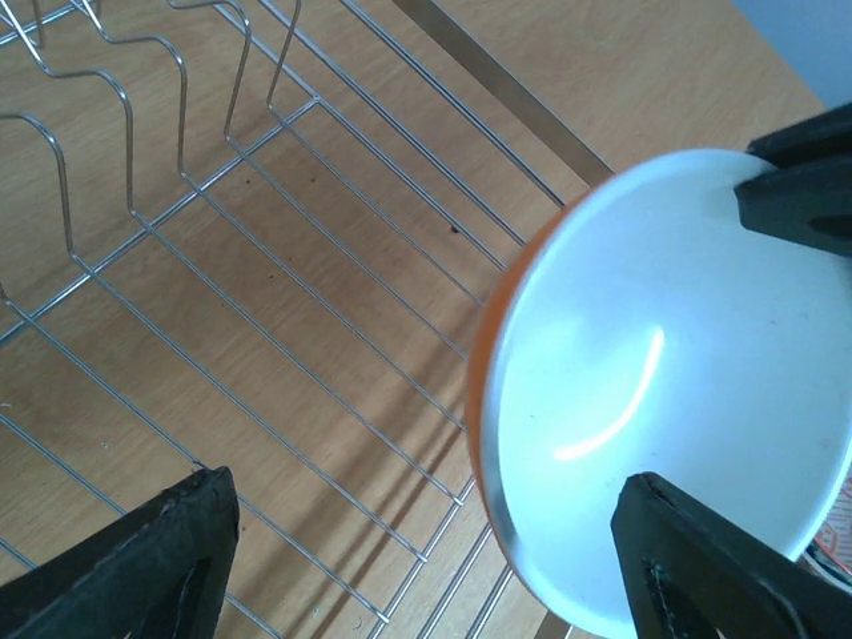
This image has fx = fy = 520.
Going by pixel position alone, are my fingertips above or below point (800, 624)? above
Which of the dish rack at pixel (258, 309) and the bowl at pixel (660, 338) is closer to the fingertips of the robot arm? bowl
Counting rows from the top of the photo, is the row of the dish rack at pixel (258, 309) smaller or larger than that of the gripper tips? smaller
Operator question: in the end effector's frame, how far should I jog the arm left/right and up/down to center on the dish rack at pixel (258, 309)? left: 8.7 cm; down: 4.2 cm
